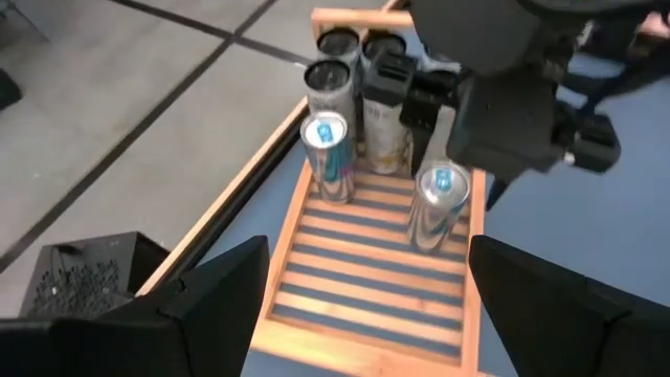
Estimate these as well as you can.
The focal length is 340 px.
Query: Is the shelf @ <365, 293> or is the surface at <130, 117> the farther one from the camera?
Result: the surface at <130, 117>
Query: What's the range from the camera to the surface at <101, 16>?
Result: 2427 millimeters
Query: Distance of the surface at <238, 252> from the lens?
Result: 91 millimeters
